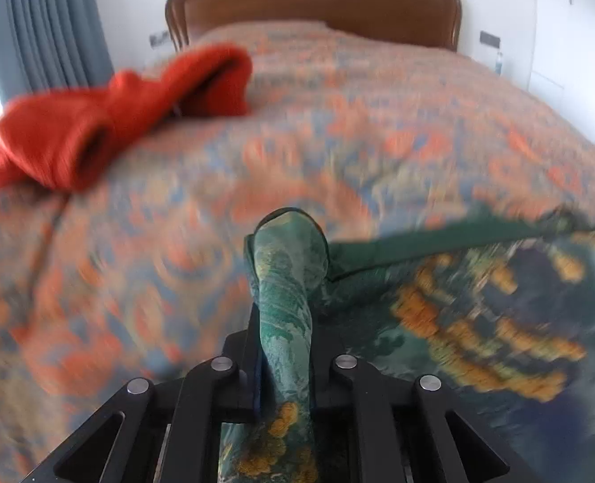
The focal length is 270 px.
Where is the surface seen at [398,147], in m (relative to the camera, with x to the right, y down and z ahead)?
(0.116, -0.106, 0.288)

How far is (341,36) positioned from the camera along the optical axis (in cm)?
103.9

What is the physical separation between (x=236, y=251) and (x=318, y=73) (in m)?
0.535

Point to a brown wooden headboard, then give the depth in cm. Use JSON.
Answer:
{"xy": [313, 3], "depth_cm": 111.2}

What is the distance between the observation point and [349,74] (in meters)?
0.556

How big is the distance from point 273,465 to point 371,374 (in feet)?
0.133

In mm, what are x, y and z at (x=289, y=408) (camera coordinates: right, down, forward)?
(-2, 49, 71)

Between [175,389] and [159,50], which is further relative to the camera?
[159,50]

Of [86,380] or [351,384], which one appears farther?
[86,380]

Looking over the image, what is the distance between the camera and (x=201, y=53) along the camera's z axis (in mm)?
328

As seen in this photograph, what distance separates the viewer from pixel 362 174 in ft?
0.871

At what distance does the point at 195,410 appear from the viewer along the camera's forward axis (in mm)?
56

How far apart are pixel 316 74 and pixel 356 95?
8.53 inches

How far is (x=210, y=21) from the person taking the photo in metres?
1.193

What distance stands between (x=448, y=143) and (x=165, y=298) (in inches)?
13.33

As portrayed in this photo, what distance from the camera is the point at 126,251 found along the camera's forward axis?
0.196 meters

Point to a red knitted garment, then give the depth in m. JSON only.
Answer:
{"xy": [113, 123], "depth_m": 0.284}

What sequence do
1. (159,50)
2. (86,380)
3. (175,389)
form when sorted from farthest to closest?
(159,50) > (86,380) > (175,389)

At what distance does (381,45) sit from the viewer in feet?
3.339
